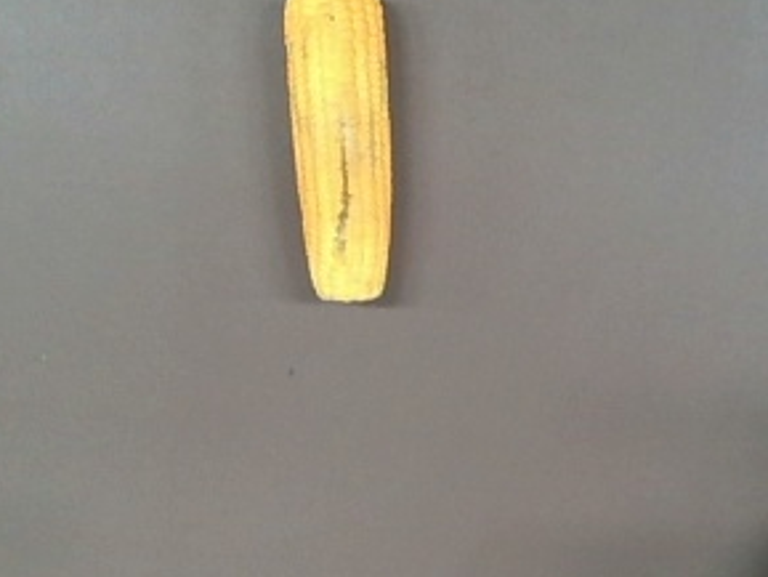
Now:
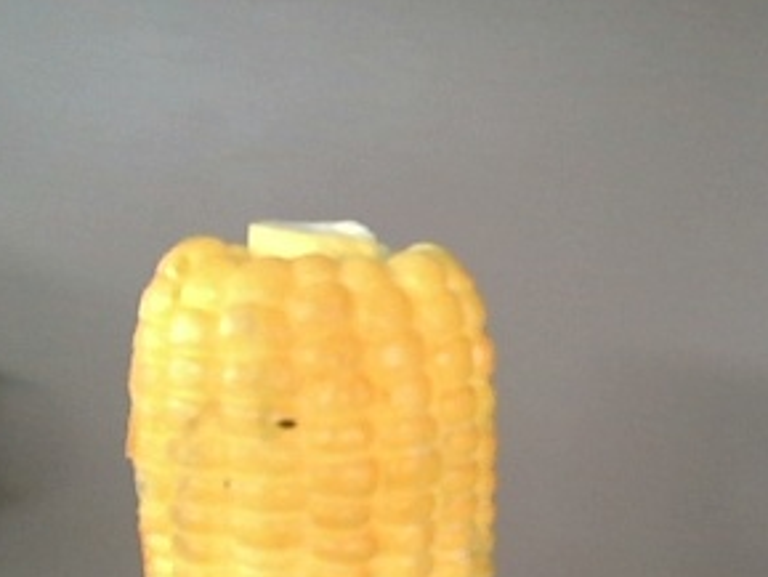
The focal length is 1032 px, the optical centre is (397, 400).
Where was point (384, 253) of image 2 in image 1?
moved
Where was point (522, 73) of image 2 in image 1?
out of view
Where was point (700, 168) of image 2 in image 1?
out of view
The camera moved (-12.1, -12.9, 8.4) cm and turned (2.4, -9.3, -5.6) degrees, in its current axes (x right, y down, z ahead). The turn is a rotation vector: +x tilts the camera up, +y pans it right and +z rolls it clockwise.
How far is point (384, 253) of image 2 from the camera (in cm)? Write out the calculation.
Match in image 1: it moved, so can't triangulate
Depth ≈ 12.9 cm
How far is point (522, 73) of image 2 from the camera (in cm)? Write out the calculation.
Match in image 1: out of view, so can't triangulate
Depth ≈ 44.2 cm
